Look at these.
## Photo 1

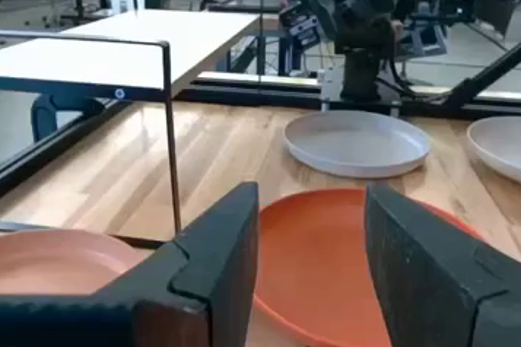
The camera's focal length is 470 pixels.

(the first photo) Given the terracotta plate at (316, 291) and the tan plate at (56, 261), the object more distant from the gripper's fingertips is the tan plate.
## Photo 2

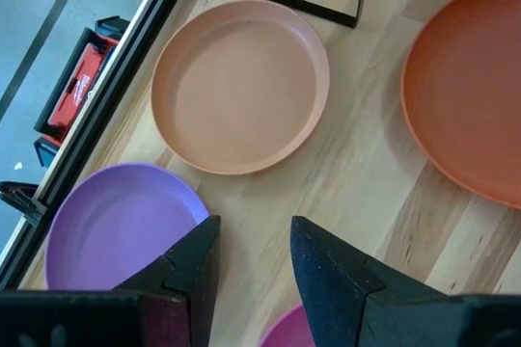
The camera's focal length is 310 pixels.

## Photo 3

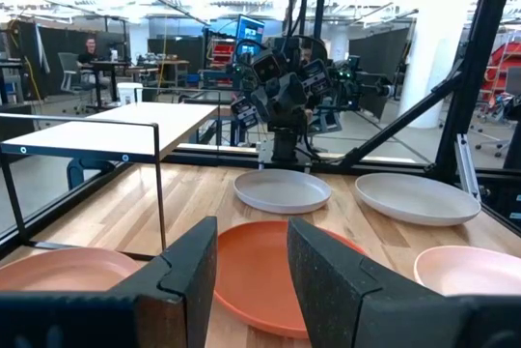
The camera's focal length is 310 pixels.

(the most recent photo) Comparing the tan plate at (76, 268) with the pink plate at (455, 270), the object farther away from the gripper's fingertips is the pink plate.
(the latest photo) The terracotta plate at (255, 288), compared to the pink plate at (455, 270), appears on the left side in the image.
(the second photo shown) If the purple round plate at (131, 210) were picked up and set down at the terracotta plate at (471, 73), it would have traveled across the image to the right.
